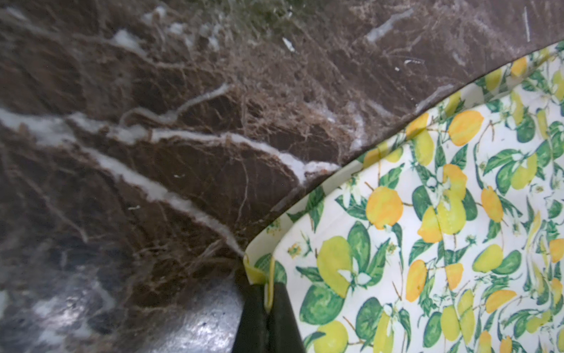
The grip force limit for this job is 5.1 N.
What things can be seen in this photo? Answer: A fruit-print cloth, a dark veined surface and the dark tips of a gripper.
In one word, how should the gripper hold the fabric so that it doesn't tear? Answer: Gently
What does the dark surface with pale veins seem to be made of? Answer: Marble or marble-look stone
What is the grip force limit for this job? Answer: 5.1 N
Which is further into the scene, the cloth at (445,226) or point (254,10)? Answer: The cloth at (445,226)
